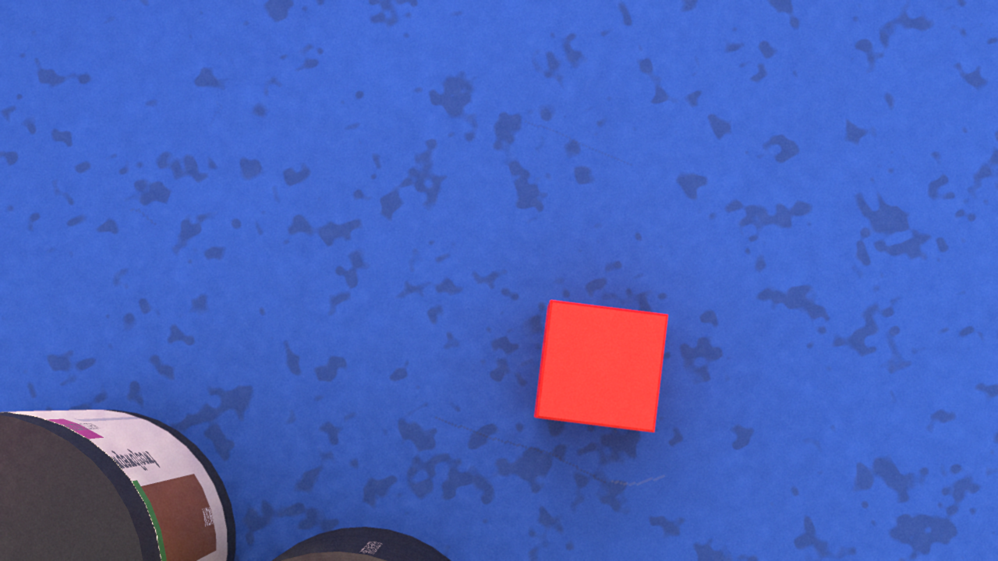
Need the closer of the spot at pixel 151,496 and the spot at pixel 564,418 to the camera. The spot at pixel 151,496.
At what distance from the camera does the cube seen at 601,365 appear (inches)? 16.8in.
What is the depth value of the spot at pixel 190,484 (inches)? 16.2in.
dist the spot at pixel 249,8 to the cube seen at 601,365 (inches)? 5.3in.
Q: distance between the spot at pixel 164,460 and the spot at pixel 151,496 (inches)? 1.4in.
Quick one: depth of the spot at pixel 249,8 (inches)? 18.2in.
